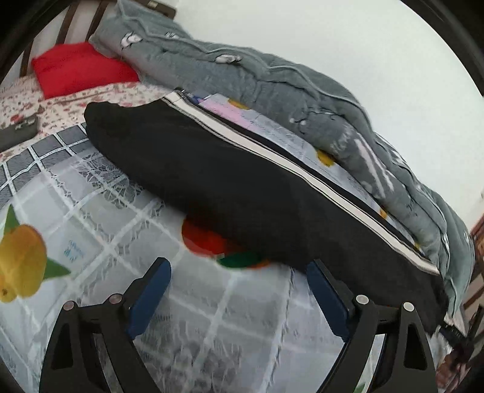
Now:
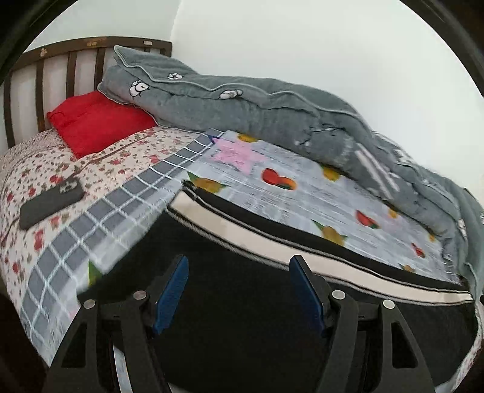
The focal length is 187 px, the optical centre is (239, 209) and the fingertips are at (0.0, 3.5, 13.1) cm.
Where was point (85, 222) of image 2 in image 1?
[25, 159]
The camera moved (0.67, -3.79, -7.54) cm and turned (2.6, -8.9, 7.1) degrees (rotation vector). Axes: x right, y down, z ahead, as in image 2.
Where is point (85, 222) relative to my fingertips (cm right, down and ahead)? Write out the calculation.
Same point in image 1: (25, 159)
Lens distortion: too large to triangulate
Depth ≈ 19.0 cm
Right of the camera ≈ -20.9 cm
Down from the camera ≈ 1.8 cm
Offset = (right, down, depth) − fingertips = (-20.9, 1.8, 19.0) − (0.0, 3.5, 13.1) = (-20.9, -1.7, 5.9) cm
Between the fingers? no
